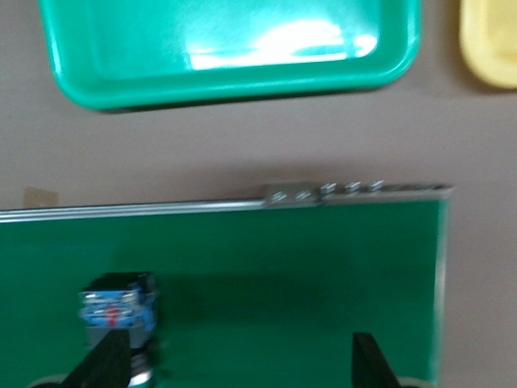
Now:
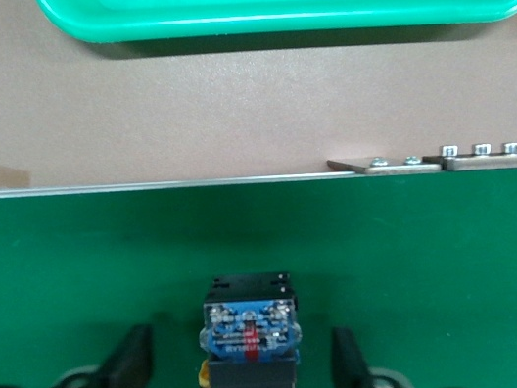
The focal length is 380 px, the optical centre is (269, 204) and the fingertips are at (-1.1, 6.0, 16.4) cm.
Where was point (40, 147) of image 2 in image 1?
[64, 176]
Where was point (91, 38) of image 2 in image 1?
[92, 106]
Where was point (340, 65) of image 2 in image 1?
[273, 114]
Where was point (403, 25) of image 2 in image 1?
[311, 91]
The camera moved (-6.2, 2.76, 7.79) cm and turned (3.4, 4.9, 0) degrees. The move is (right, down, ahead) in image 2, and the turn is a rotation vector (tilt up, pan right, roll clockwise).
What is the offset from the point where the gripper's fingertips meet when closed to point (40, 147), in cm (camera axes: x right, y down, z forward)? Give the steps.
Same point in image 1: (64, 176)
Lens distortion: small
Without the rotation = (64, 176) rotated by (-3.4, -4.9, 0) degrees = (21, 198)
Shift in y = 198 − 147 = 51 px
Pixels from centre = 198 − 204 = -6 px
Depth = (focal length × move down − pixels from centre × move ahead) / shift = (380 × 2.76 − (-6) × 7.79) / 51 = (1048.8 − (-46.74)) / 51 = 1095.54 / 51 = 21.5 cm
Right of the camera ≈ -13.1 cm
Down from the camera ≈ -3.3 cm
From the fingertips = (right, down, depth) − fingertips = (-13.1, -3.3, 21.5) − (-1.1, 6.0, 16.4) = (-12.0, -9.3, 5.1) cm
Between the fingers? no
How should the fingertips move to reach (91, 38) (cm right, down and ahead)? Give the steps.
Same point in image 1: (92, 106)
Lens distortion: small
Without the rotation = (92, 106) rotated by (-3.4, -4.9, 0) degrees = (54, 126)
Shift in y = 126 − 38 = 88 px
Pixels from centre = 126 − 204 = -78 px
Depth = (focal length × move down − pixels from centre × move ahead) / shift = (380 × 2.76 − (-78) × 7.79) / 88 = (1048.8 − (-607.62)) / 88 = 1656.42 / 88 = 18.8 cm
Right of the camera ≈ -9.0 cm
Down from the camera ≈ -8.3 cm
From the fingertips = (right, down, depth) − fingertips = (-9.0, -8.3, 18.8) − (-1.1, 6.0, 16.4) = (-7.9, -14.3, 2.4) cm
Between the fingers? no
